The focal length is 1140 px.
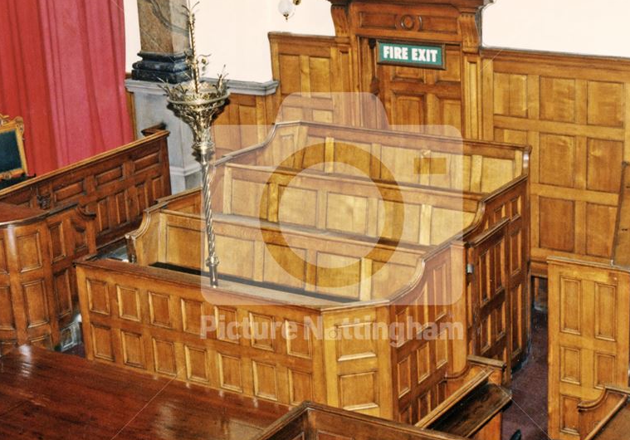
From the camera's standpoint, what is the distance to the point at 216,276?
7076 mm

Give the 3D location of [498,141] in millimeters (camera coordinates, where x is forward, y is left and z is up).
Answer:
(10071, -1618, 692)

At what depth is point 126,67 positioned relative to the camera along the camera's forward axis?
1131 centimetres

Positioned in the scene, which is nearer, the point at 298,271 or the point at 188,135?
the point at 298,271

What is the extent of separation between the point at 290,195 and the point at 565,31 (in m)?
2.75

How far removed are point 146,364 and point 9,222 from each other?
1444mm

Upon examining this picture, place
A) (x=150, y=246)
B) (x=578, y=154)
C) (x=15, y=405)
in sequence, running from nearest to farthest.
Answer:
(x=15, y=405), (x=150, y=246), (x=578, y=154)

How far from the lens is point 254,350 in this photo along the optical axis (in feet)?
22.6

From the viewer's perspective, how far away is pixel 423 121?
1057 cm

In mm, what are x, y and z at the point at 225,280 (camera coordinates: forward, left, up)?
(7905, 618, -415)

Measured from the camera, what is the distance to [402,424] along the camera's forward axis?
546cm

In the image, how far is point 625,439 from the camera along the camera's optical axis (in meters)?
5.46

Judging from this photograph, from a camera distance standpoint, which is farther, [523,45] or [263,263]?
[523,45]

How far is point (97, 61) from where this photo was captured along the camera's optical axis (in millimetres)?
11055

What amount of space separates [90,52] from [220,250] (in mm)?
3755

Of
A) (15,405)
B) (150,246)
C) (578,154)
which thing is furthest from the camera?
(578,154)

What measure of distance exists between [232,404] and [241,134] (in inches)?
194

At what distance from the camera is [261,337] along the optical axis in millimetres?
6865

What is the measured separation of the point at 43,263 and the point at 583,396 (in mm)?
3785

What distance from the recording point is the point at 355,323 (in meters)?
6.59

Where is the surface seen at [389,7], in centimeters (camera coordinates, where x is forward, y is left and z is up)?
(1023, -67, 191)

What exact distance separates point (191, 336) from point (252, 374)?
462 millimetres

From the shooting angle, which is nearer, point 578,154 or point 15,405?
point 15,405
